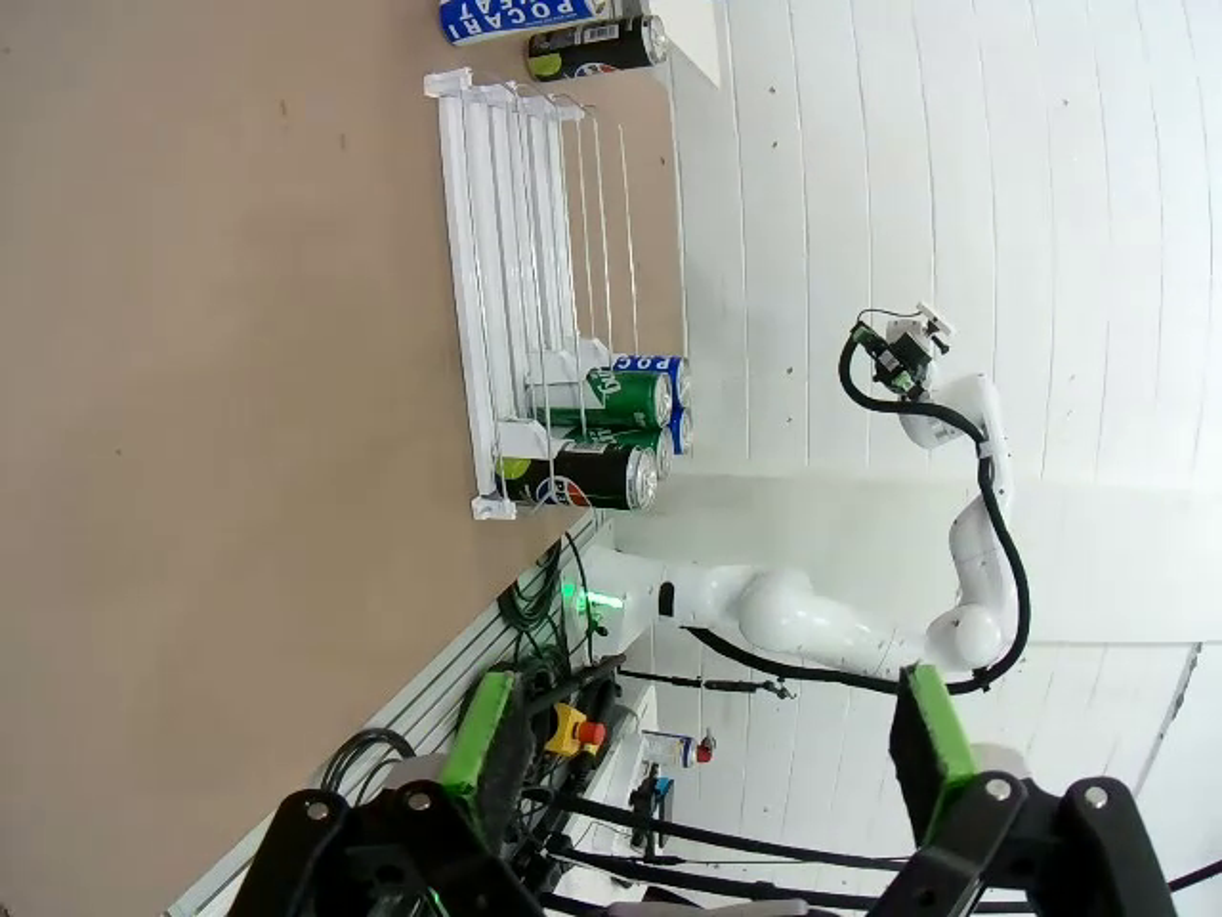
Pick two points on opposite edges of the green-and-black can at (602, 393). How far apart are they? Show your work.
Physical span ≈ 5.3 cm
Edges: (602, 369), (602, 426)
Apparent span = 426 − 369 = 57 px
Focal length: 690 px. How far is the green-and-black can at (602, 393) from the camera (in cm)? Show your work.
Depth = focal length × physical span / apparent span = 690 × 5.3 / 57 = 64.2 cm
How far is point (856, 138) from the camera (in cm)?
176.5
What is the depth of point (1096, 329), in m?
1.625
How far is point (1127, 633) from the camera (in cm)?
179.6
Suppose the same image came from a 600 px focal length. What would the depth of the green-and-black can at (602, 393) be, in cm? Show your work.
Depth = focal length × physical span / apparent span = 600 × 5.3 / 57 = 55.8 cm
